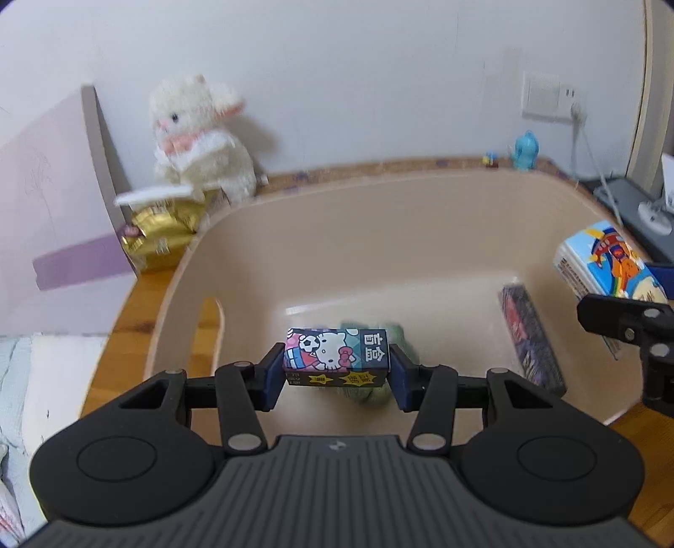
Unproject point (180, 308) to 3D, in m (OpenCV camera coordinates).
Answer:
(-0.094, 0.020, 0.169)

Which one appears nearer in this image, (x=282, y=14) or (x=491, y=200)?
(x=491, y=200)

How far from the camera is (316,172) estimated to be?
0.531 metres

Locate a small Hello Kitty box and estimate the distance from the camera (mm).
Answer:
[335,356], 136 mm

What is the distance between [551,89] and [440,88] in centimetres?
24.3

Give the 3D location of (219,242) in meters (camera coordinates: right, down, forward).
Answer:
(-0.089, -0.024, 0.223)

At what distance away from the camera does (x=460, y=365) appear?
23.5cm

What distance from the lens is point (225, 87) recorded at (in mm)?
371

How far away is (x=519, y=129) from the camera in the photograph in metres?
0.490

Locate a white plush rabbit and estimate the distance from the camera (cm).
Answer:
[202, 135], 38.3 cm

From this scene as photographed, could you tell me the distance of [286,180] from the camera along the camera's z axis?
0.523 m

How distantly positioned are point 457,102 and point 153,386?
574 millimetres

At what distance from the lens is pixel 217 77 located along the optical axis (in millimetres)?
415

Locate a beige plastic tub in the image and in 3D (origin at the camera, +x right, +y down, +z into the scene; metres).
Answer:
(379, 198), at (0.032, -0.059, 0.238)

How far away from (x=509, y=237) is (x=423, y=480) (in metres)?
0.270

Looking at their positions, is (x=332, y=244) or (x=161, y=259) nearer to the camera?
(x=332, y=244)

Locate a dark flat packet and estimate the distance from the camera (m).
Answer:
(531, 337), 0.220 m

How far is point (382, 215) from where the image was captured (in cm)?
24.7

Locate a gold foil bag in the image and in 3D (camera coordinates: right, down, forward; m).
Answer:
(160,236), at (-0.227, -0.048, 0.354)

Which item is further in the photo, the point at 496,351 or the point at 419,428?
the point at 496,351

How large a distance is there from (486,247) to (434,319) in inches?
3.29

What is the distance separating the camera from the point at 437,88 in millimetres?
447
